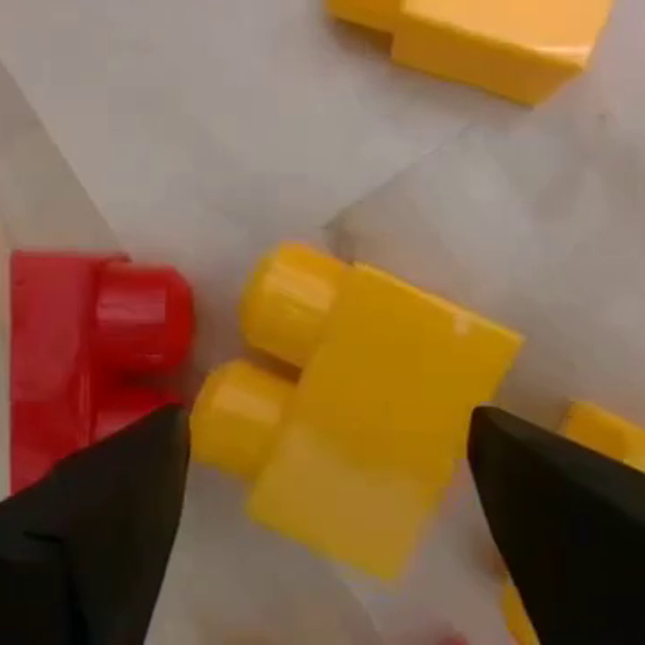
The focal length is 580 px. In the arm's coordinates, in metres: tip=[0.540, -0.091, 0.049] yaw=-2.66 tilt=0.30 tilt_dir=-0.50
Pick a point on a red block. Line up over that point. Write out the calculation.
Red block: pixel (92, 350)
Going straight down, the gripper lands at: (343, 403)
Offset right in the image ~ -0.058 m
Offset up in the image ~ 0.010 m
Image right, in the arm's axes = (cos(yaw), sin(yaw)) = (cos(-2.66), sin(-2.66)) = (-0.886, -0.463)
Image up, in the arm's axes = (-sin(yaw), cos(yaw)) = (0.463, -0.886)
Move = offset right * image right + offset up * image up = -0.058 * (-0.886, -0.463) + 0.010 * (0.463, -0.886) = (0.056, 0.018) m
Goal = tip + move = (0.540, -0.091) + (0.056, 0.018) = (0.596, -0.073) m
Distance to move = sqrt(0.056**2 + 0.018**2) = 0.059 m
Lined up before the move (within 0.02 m)? 0.059 >= 0.02, so no
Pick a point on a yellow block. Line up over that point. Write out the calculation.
Yellow block: pixel (369, 421)
Going straight down, the gripper lands at: (343, 403)
Offset right in the image ~ 0.006 m
Offset up in the image ~ -0.004 m
Image right, in the arm's axes = (cos(yaw), sin(yaw)) = (cos(-2.66), sin(-2.66)) = (-0.886, -0.463)
Image up, in the arm's axes = (-sin(yaw), cos(yaw)) = (0.463, -0.886)
Move = offset right * image right + offset up * image up = 0.006 * (-0.886, -0.463) + (-0.004) * (0.463, -0.886) = (-0.007, 0.001) m
Goal = tip + move = (0.540, -0.091) + (-0.007, 0.001) = (0.533, -0.090) m
Distance to move = sqrt((-0.007)**2 + 0.001**2) = 0.007 m
Lined up before the move (within 0.02 m)? 0.007 < 0.02, so yes
